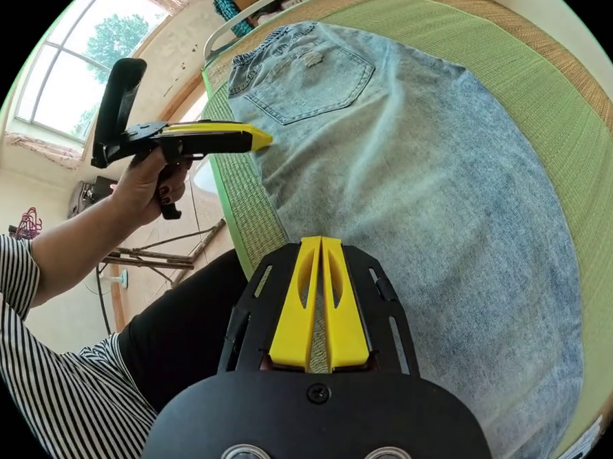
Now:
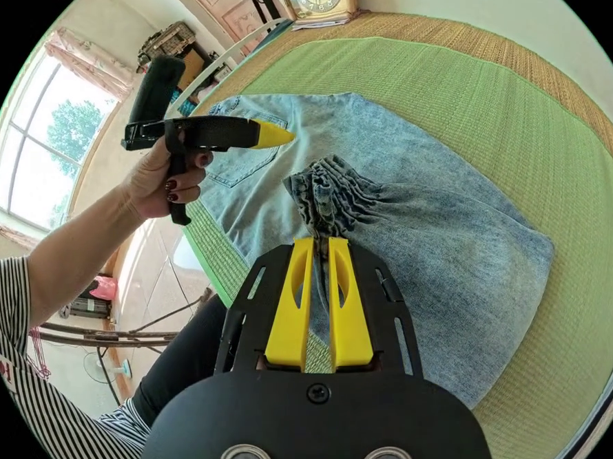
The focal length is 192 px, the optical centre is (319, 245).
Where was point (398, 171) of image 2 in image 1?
[500, 189]
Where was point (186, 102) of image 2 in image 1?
[243, 24]
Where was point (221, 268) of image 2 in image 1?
[248, 223]
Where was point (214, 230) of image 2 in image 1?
[249, 173]
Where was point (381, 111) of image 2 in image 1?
[496, 107]
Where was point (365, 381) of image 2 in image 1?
on the gripper
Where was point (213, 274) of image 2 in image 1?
[236, 227]
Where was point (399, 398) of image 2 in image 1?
on the gripper
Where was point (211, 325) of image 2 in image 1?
[222, 288]
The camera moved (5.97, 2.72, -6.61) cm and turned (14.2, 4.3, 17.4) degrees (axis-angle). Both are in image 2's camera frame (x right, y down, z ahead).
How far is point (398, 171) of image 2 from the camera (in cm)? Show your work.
Match in image 1: (500, 189)
Lens distortion: too large to triangulate
Depth by eye ≈ 25.9 cm
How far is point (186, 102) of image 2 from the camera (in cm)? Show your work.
Match in image 1: (243, 24)
Lens distortion: too large to triangulate
Depth by eye ≈ 170.8 cm
